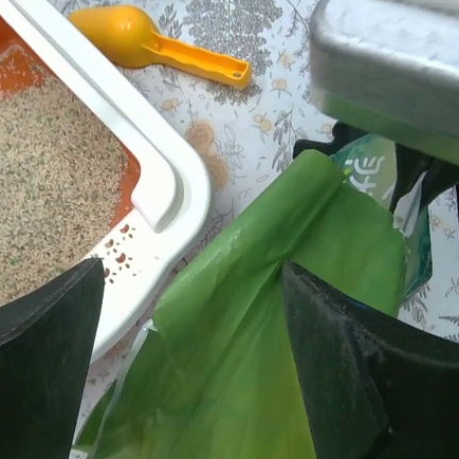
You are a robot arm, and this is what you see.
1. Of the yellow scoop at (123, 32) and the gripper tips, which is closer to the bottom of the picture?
The gripper tips
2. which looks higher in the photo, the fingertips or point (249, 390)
The fingertips
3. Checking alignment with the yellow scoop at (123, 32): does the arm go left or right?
Left
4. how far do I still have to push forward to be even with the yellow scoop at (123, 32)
13.4 inches
